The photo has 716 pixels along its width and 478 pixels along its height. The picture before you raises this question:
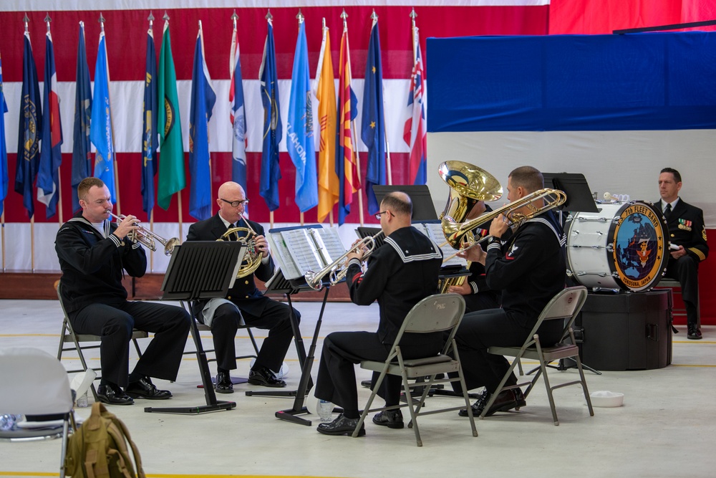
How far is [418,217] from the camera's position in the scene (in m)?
13.5

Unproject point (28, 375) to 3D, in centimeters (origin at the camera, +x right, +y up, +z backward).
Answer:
(-144, -59, -757)

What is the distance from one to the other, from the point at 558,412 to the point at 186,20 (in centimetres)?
1306

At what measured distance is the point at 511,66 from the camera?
18562 mm

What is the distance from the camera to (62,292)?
12.8 m

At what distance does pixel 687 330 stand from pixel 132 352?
5649mm

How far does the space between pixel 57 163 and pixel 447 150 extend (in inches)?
253

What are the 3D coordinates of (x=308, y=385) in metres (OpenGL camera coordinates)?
(-0.36, -1.05, -12.48)

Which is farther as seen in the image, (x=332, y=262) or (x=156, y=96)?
(x=156, y=96)

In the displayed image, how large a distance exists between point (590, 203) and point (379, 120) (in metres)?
9.00

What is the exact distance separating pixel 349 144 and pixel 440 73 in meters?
3.61

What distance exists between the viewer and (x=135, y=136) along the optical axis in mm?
23812

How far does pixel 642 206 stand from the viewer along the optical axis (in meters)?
14.6

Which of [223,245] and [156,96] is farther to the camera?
[156,96]

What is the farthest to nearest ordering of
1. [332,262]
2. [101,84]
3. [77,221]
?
[101,84]
[77,221]
[332,262]

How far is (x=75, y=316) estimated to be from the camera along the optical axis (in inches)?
495

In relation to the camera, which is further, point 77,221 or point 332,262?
point 77,221

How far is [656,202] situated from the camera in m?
18.4

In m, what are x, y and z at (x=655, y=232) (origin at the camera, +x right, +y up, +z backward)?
(2.52, 0.05, -14.70)

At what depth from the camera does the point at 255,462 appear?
9.38 metres

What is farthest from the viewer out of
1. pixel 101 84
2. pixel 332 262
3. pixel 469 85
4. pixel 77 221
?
pixel 101 84

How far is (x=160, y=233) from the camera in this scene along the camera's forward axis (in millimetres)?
23875

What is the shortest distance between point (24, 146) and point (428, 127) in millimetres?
6655
